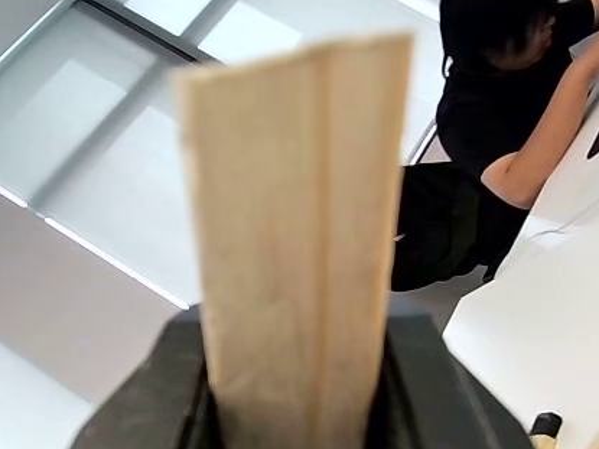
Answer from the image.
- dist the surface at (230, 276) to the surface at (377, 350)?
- approximately 0.024m
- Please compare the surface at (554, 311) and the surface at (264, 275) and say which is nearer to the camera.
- the surface at (264, 275)
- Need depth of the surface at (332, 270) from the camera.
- approximately 0.060m
